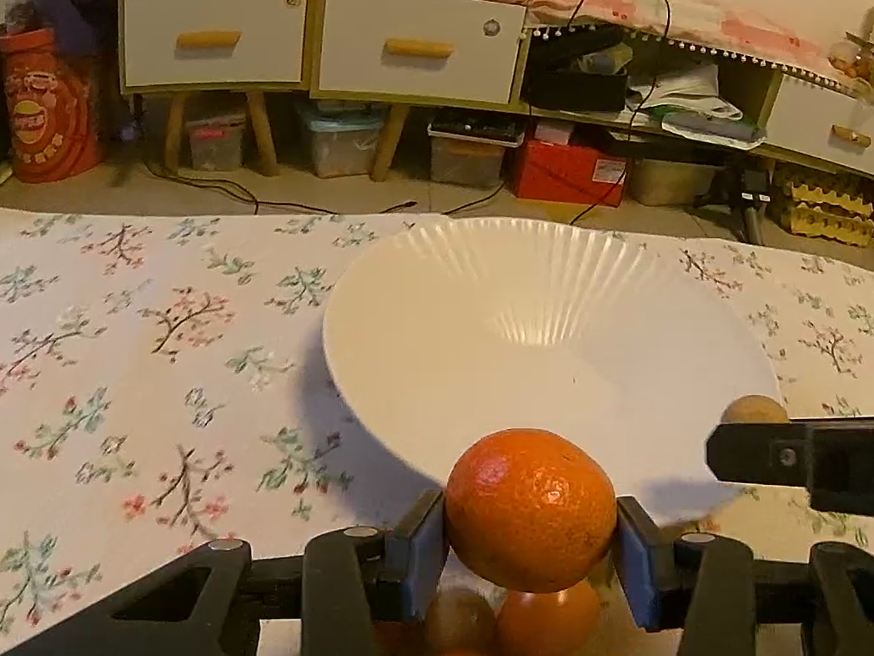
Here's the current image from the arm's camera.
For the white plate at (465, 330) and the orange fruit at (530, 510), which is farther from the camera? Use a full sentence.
Of the white plate at (465, 330) and the orange fruit at (530, 510), the more distant from the viewpoint is the white plate.
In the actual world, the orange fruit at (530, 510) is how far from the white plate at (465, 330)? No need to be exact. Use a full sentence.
The Euclidean distance from the orange fruit at (530, 510) to the white plate at (465, 330) measures 8 inches.
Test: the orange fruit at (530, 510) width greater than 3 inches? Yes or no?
No
